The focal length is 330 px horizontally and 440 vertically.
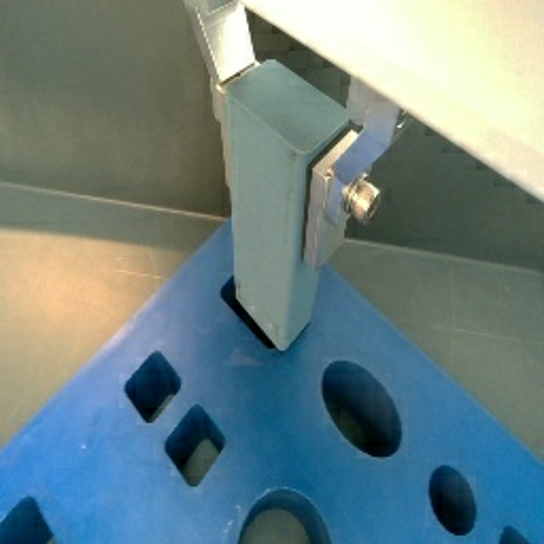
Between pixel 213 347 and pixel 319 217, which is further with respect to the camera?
pixel 213 347

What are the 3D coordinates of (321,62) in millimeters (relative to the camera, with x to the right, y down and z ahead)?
(38, -107, 225)

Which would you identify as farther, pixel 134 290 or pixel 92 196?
pixel 92 196

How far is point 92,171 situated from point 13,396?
144mm

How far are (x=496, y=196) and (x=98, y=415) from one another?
29.7 centimetres

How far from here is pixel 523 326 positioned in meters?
0.261

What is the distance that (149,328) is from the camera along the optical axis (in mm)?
187

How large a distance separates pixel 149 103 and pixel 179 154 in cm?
3.5

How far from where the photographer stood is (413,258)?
11.20 inches

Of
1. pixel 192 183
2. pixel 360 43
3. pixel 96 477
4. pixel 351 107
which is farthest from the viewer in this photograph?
pixel 192 183

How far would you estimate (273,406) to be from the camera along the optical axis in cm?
17.1

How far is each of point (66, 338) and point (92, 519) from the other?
0.121 meters

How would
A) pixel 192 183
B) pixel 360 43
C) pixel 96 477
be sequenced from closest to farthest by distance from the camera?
pixel 360 43, pixel 96 477, pixel 192 183

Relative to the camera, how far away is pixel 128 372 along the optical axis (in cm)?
17.5

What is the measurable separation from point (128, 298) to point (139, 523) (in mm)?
136

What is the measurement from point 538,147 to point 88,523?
0.183 m

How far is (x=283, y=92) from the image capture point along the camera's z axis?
12.1 centimetres

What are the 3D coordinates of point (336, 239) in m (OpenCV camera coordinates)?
(0.029, -0.010, 0.137)

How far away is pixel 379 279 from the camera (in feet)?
0.895

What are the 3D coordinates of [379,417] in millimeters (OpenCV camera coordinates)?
(67, 64, 193)

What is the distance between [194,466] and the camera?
0.200 metres

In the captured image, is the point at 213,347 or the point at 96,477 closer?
the point at 96,477

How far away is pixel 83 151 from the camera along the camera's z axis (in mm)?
275
